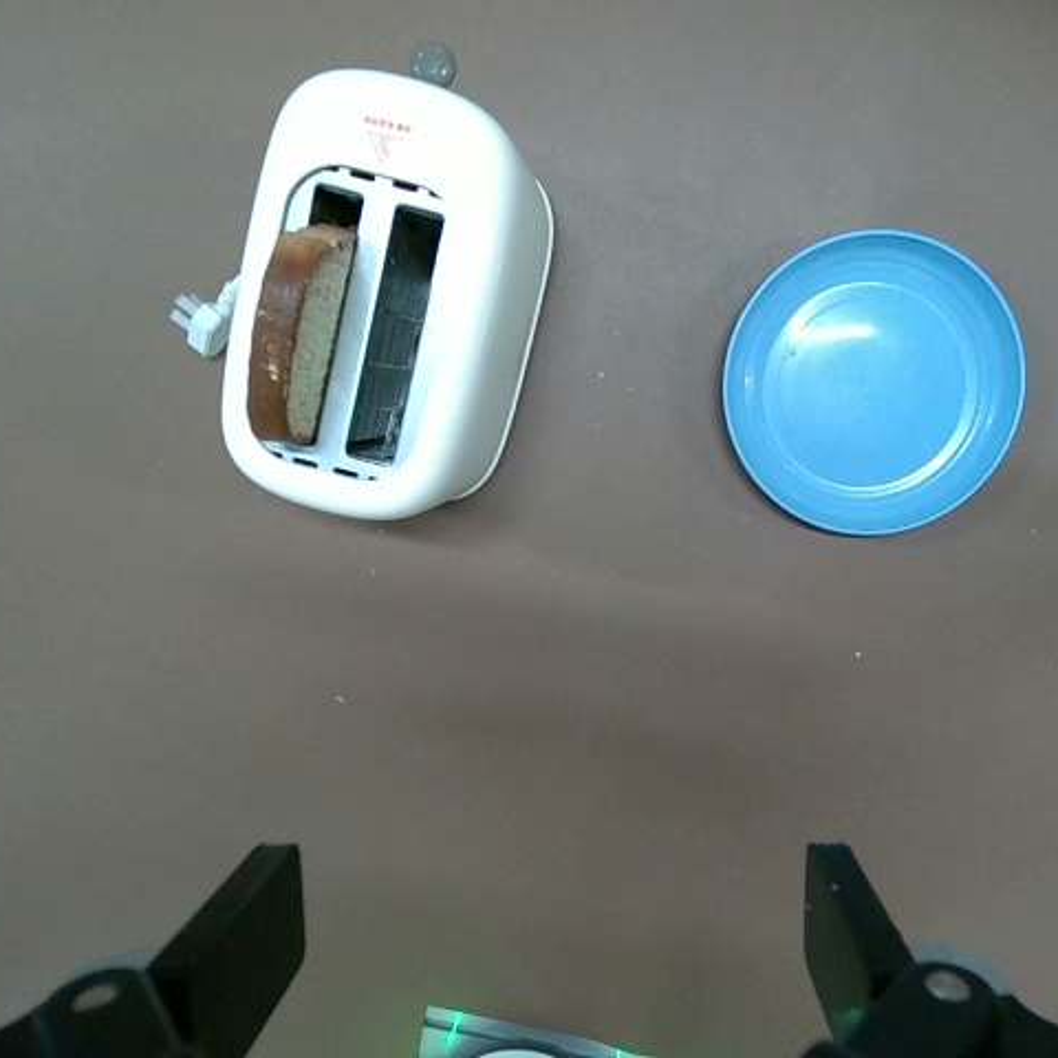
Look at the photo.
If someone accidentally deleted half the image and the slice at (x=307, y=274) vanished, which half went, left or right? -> left
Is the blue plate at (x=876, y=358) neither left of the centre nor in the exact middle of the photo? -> yes
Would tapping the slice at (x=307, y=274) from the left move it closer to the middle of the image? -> yes
